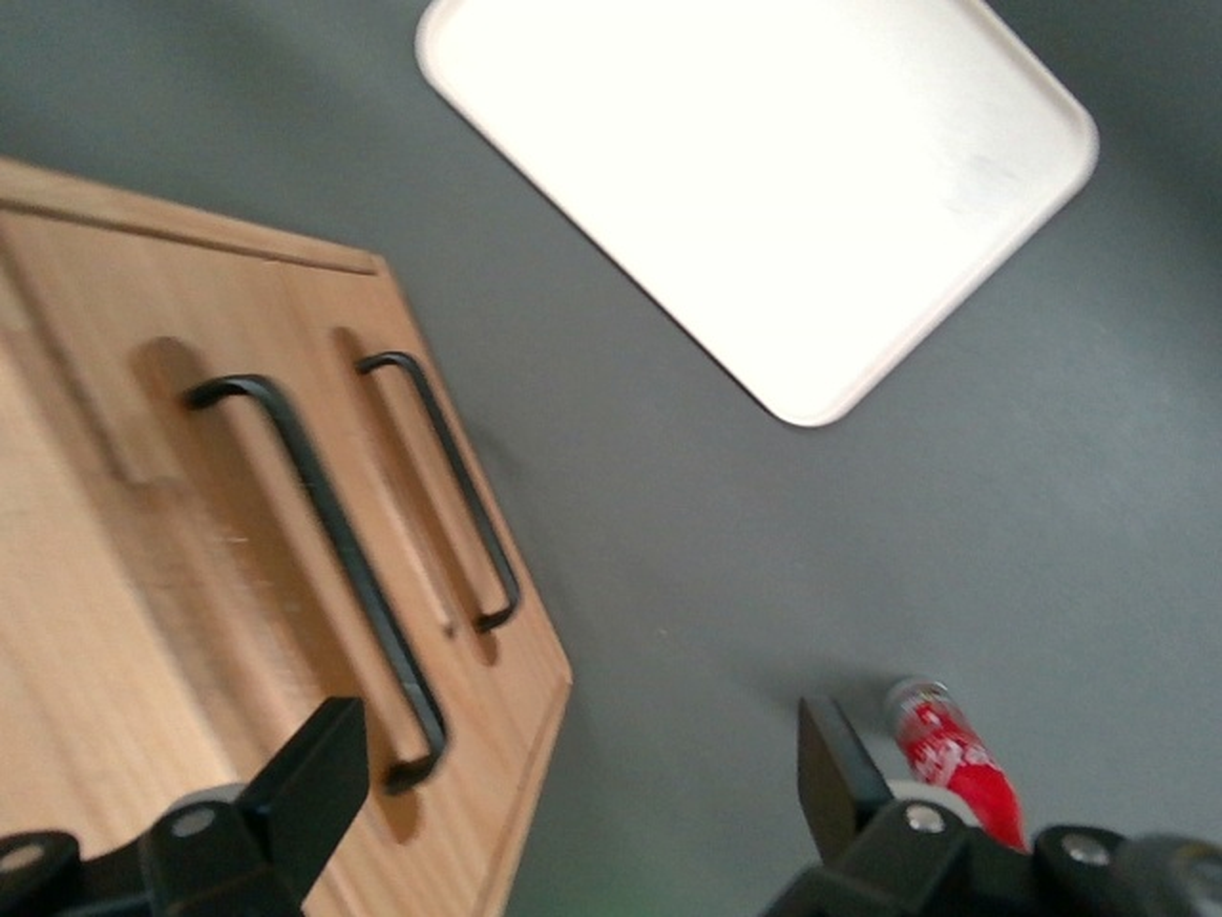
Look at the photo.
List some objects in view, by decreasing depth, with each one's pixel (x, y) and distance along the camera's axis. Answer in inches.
- white tray: [808, 188]; 19.2 in
- red soda bottle: [940, 747]; 18.6 in
- wooden cabinet: [241, 486]; 10.6 in

